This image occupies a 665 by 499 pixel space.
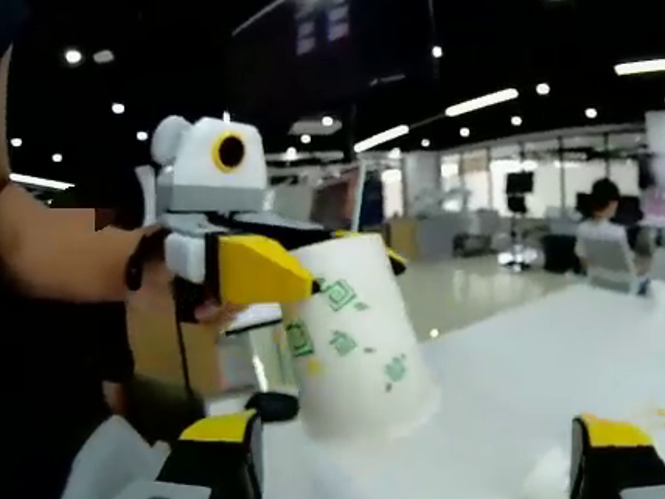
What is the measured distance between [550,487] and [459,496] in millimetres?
125

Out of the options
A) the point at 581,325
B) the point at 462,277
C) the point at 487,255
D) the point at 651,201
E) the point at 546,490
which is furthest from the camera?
the point at 487,255

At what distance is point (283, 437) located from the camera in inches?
19.52

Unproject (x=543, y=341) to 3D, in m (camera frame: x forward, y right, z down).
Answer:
(0.689, 0.525, 0.233)

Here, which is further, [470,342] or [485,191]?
[485,191]

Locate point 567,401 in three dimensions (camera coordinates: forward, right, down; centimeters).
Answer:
(43.7, 41.2, 27.8)

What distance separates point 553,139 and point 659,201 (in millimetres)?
4303

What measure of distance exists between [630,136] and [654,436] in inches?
266.42

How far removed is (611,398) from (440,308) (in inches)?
132.67

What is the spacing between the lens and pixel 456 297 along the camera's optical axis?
13.002 ft

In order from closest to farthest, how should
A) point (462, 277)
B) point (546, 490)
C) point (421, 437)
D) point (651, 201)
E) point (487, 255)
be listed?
point (546, 490)
point (421, 437)
point (651, 201)
point (462, 277)
point (487, 255)

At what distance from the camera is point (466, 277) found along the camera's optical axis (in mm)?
4786

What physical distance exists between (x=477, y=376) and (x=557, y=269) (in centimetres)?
499.2

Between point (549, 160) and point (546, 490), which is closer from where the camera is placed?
point (546, 490)

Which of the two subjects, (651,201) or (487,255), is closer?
(651,201)

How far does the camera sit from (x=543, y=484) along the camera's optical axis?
0.283 metres

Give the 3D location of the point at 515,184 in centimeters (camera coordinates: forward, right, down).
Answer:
(473.7, 292.2, -112.7)

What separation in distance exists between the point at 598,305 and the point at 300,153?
705.4cm

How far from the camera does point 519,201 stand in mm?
4731

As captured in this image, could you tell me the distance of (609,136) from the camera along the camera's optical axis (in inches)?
176.20

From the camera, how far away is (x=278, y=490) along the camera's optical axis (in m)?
0.370

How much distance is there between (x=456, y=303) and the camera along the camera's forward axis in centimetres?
371.5

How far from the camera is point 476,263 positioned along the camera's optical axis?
221.02 inches
